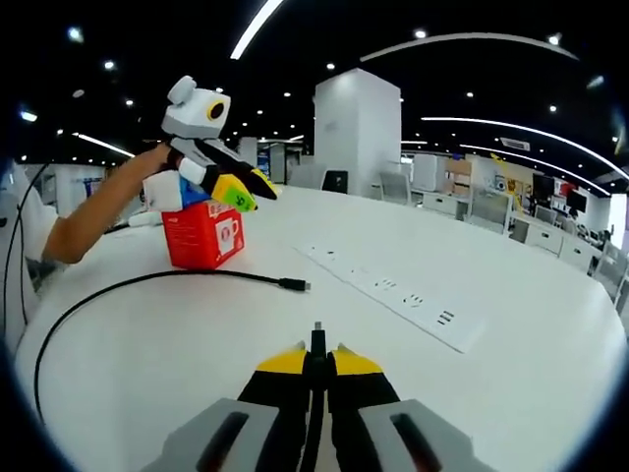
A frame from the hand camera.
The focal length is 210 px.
Distance from camera to the spot at (x=407, y=141) minus distance to the spot at (x=170, y=199): what is it? Tell me briefly.
=> 435.2 cm more distance.
What's the straight distance from the spot at (x=444, y=217) over to the spot at (x=381, y=97)? Answer in a sentence.
=> They're about 258.6 cm apart.
Is the spot at (x=461, y=260) more than 10 cm from where the picture was taken? (Y/N)
=> Y.
Which has more distance from the camera: the spot at (x=414, y=268) or the spot at (x=381, y=97)? Answer in a sentence.
=> The more distant is the spot at (x=381, y=97).
Which one is closer up, the spot at (x=444, y=217) or the spot at (x=342, y=237)? Answer in a sentence.
=> The spot at (x=342, y=237) sits closer.
Compute the norm of the vector from the spot at (x=414, y=268) to the spot at (x=170, y=199). Answer in a sentence.
=> That's roughly 33.7 cm.
